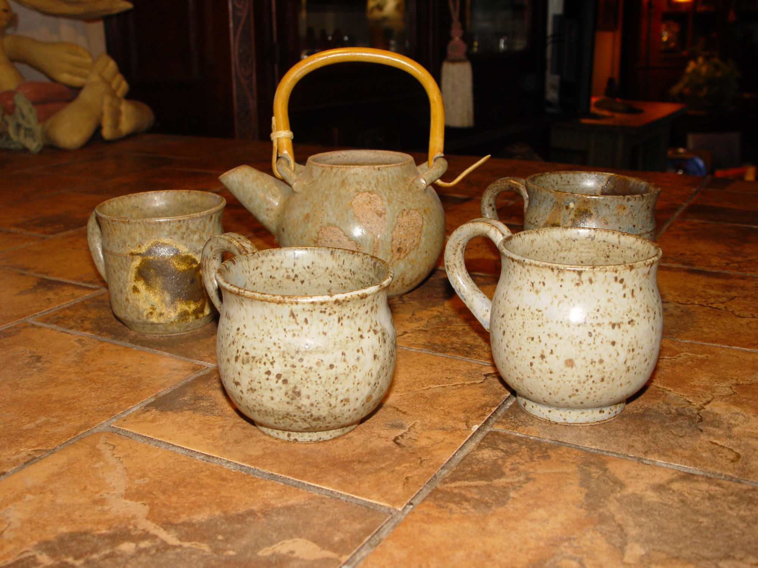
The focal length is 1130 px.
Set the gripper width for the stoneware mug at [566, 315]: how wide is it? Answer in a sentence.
From the image, the width of the stoneware mug at [566, 315] is estimated at 11.7 centimetres.
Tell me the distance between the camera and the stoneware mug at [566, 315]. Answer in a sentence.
The stoneware mug at [566, 315] is at a depth of 65.4 centimetres.
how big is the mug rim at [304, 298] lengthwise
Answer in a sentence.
Lengthwise, the mug rim at [304, 298] comes in at around 9.9 centimetres.
